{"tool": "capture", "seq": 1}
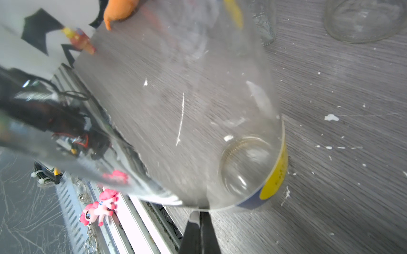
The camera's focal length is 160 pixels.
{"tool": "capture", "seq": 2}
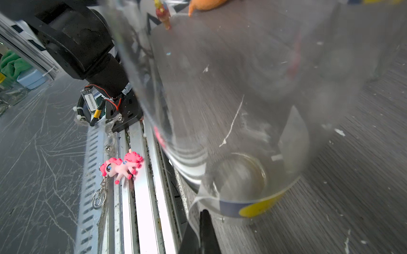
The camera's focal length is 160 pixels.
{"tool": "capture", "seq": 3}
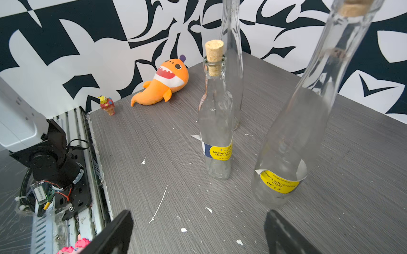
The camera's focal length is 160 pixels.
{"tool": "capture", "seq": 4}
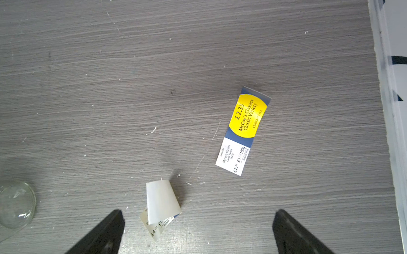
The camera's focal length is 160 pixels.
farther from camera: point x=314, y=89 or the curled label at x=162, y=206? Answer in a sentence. Point x=314, y=89 is further.
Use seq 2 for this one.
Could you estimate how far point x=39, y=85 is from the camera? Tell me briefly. Depth: 54.0 centimeters.
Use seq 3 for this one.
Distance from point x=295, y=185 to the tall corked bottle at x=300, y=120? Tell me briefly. Straight line: 10.3 centimeters.
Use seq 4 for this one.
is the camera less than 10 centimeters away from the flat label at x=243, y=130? no
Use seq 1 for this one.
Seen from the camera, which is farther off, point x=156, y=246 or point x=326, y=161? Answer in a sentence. That would be point x=156, y=246.
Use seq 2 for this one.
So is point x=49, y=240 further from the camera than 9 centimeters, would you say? yes
